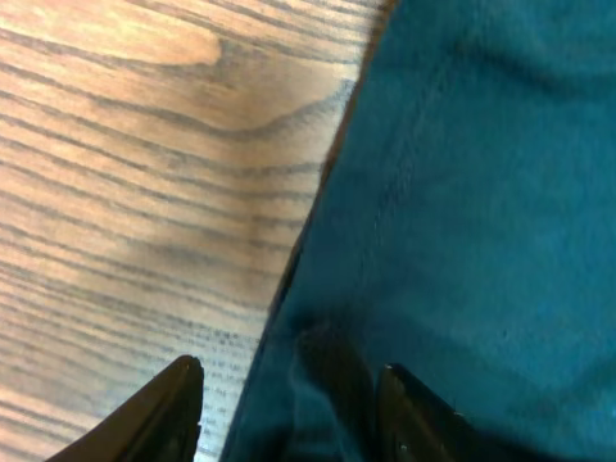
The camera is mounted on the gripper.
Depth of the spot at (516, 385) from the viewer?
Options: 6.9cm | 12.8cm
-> 12.8cm
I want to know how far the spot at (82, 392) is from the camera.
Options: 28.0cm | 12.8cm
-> 12.8cm
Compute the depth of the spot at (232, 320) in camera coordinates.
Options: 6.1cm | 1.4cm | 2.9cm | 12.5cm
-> 12.5cm
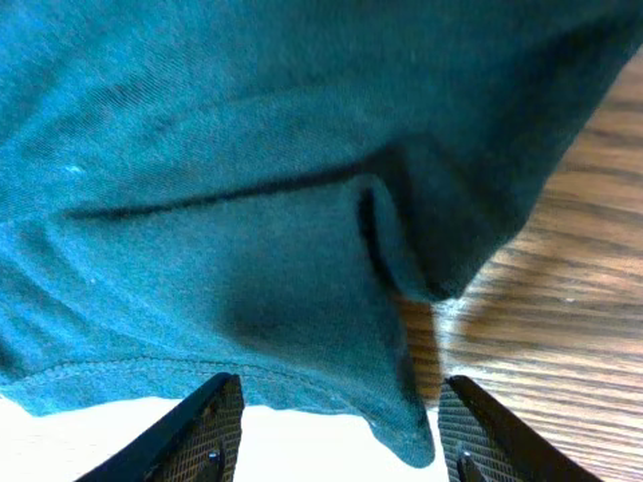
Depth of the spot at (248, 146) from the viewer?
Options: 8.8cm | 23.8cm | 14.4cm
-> 8.8cm
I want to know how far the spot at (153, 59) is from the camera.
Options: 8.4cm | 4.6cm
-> 8.4cm
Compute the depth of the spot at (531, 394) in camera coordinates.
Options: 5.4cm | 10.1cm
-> 10.1cm
